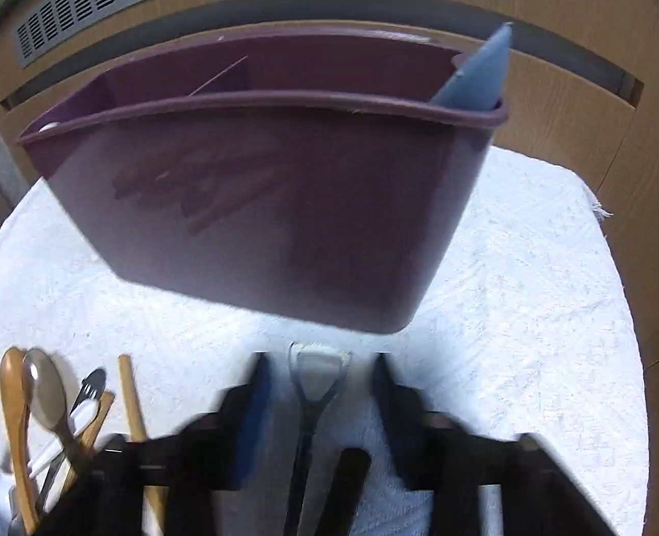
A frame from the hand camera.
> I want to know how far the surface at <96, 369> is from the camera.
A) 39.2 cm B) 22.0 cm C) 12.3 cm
C) 12.3 cm
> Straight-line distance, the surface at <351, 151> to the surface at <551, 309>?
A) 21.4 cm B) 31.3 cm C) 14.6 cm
C) 14.6 cm
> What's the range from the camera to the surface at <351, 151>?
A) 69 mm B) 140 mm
A) 69 mm
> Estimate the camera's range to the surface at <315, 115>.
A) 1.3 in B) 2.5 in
B) 2.5 in
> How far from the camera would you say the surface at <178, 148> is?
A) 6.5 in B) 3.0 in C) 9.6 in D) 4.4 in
B) 3.0 in
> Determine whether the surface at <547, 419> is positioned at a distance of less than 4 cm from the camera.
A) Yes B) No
B) No
